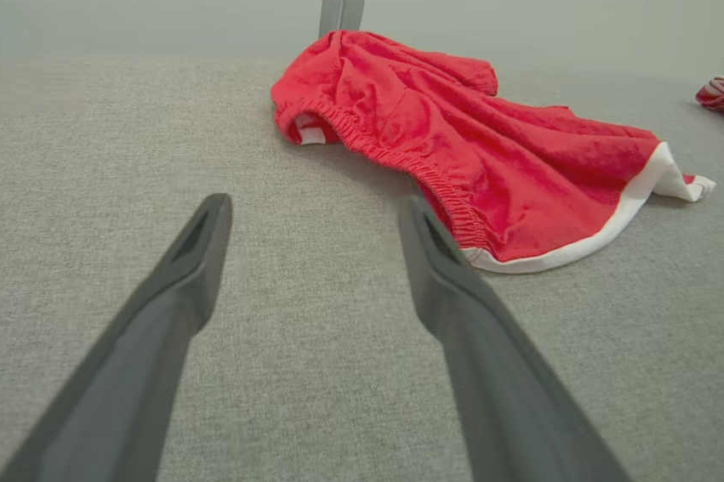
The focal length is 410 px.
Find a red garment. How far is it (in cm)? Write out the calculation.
Location: (538, 177)
Opposite edges: (280, 78), (624, 226)
Size in pixels = √((624 − 280)² + (226 − 78)²) = 374 px
True size ≈ 25.7 cm
Depth = focal length × true size ÷ size in pixels = 410 × 25.7 ÷ 374 = 28.2 cm
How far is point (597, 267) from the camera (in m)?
0.24
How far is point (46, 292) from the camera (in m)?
0.19
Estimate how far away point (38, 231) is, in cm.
21.9
